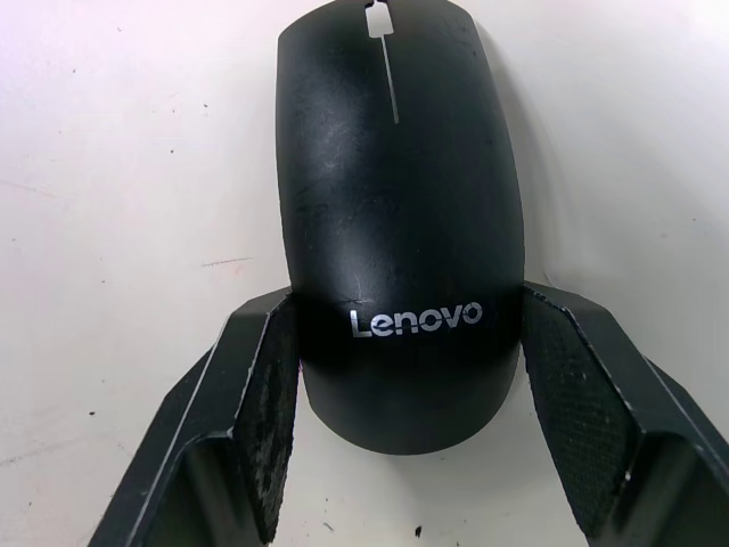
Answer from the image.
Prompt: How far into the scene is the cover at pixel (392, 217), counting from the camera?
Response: 8.6 cm.

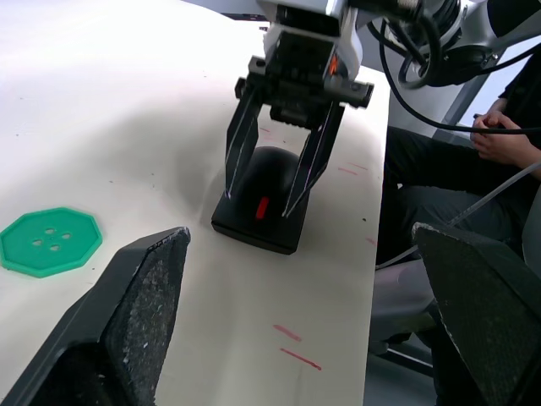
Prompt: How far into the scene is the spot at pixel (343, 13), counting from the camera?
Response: 16.2 cm.

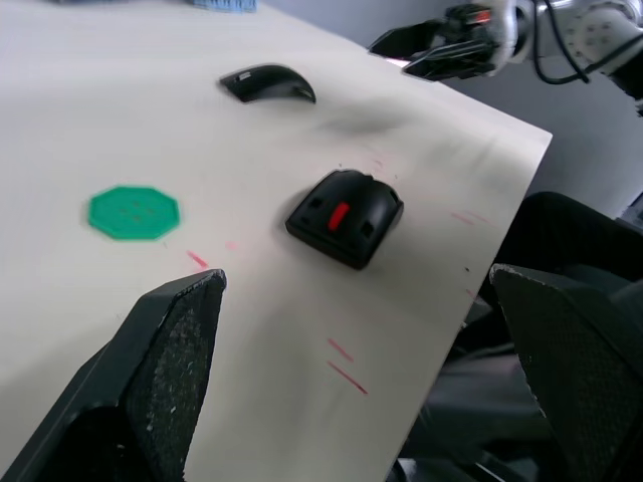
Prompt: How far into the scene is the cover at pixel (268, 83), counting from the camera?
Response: 41.9 cm.

